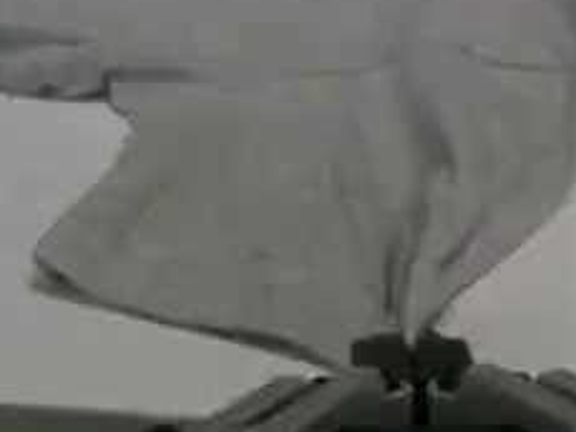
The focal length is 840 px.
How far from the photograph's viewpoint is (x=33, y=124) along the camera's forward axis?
344mm

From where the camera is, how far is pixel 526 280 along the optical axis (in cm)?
25.5

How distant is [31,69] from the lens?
0.367 meters

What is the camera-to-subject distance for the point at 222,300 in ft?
0.868

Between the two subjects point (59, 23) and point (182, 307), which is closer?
point (182, 307)

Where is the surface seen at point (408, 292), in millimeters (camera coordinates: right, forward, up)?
(38, 255, -23)

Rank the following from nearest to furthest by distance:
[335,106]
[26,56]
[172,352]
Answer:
1. [172,352]
2. [335,106]
3. [26,56]

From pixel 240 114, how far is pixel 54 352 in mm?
118

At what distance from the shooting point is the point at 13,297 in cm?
27.8

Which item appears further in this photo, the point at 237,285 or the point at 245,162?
the point at 245,162

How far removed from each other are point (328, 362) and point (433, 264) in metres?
0.047

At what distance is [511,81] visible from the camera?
327 millimetres

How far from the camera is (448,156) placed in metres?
0.299

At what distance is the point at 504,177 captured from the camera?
28.8 centimetres

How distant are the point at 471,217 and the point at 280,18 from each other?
150 millimetres

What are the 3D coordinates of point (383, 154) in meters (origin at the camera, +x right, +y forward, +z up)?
(0.036, 0.304, 0.023)

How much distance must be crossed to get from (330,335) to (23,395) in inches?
3.50

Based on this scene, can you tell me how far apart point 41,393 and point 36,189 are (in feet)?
0.298

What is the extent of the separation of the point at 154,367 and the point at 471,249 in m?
0.104

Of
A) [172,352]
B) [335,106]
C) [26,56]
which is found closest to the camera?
[172,352]

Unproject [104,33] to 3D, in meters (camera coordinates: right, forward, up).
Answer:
(-0.081, 0.381, 0.082)

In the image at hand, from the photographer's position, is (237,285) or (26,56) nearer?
(237,285)

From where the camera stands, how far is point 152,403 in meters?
0.243
